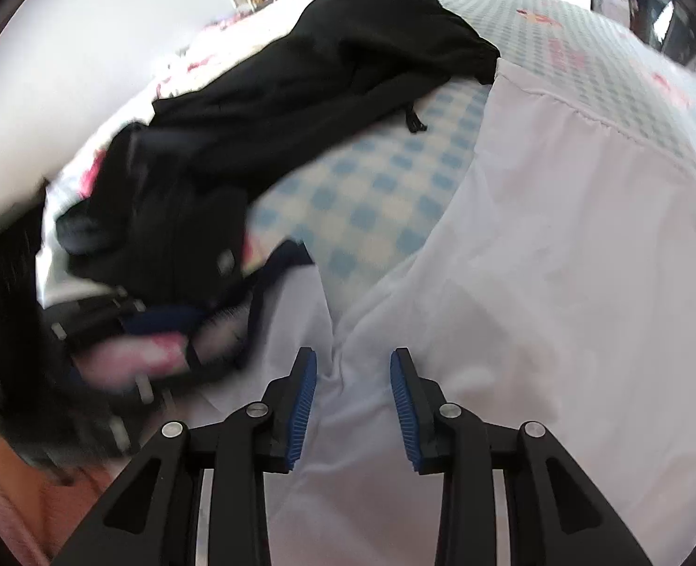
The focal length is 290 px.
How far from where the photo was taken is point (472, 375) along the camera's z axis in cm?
11.3

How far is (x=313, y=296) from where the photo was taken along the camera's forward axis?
13.7 centimetres

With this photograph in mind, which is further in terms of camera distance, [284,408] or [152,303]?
[152,303]

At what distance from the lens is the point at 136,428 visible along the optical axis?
0.092 meters

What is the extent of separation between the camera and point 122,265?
0.154 m

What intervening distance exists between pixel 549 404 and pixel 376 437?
0.268 ft

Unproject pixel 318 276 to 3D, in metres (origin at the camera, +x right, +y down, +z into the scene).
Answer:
(-0.015, -0.003, 0.142)

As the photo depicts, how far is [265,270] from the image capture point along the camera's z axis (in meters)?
0.146

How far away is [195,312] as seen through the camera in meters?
0.143

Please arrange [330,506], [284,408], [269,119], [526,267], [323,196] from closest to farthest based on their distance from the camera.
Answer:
[284,408] → [330,506] → [526,267] → [323,196] → [269,119]

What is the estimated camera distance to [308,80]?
22.6 centimetres

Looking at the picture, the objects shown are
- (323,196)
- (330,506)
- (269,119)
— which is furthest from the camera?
(269,119)

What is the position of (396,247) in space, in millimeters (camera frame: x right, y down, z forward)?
(25, -19, 149)

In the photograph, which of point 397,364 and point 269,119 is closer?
point 397,364

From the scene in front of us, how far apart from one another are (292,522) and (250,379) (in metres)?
0.077

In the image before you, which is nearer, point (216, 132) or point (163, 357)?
point (163, 357)

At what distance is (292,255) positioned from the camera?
0.150 m

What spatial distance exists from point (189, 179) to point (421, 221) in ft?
0.582

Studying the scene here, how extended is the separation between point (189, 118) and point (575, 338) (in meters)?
0.357

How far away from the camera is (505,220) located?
148mm

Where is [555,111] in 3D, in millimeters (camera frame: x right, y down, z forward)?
(192, -159, 179)

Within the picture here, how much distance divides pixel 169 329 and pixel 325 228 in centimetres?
10.4

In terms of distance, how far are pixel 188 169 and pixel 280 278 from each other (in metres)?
0.141
